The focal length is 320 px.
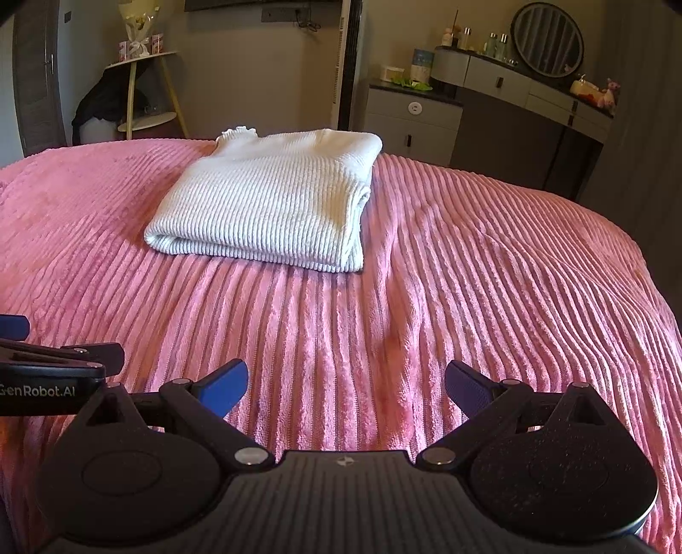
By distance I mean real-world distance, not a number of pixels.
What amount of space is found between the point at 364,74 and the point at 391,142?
1.526 ft

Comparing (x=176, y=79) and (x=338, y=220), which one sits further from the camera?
(x=176, y=79)

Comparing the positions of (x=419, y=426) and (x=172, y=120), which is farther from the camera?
(x=172, y=120)

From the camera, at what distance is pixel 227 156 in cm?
35.3

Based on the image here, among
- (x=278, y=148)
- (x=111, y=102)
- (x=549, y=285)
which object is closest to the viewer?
(x=549, y=285)

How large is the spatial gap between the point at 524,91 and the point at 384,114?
636mm

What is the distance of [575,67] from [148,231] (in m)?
1.97

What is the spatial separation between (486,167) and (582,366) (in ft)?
5.70

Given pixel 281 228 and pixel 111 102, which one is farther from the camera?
pixel 111 102

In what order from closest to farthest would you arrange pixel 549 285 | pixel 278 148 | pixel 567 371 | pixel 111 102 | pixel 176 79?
pixel 567 371
pixel 549 285
pixel 278 148
pixel 111 102
pixel 176 79

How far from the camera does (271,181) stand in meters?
0.29

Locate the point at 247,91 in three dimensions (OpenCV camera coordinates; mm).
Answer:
(-584, -1146, 1532)

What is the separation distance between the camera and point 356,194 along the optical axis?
0.27 meters

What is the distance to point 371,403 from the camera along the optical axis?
0.618 ft

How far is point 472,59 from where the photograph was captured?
974 millimetres

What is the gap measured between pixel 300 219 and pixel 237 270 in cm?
6.8

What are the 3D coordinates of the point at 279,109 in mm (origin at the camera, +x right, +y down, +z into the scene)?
(-393, -1036, 1607)

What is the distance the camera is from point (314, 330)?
0.730ft

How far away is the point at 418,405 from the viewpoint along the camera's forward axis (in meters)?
0.19

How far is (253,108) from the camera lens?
1.60 meters

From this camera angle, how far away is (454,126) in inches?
46.49

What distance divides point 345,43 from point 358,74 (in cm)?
17.5

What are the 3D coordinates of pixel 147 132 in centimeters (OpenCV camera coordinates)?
(-115.8, -90.4, 141.9)
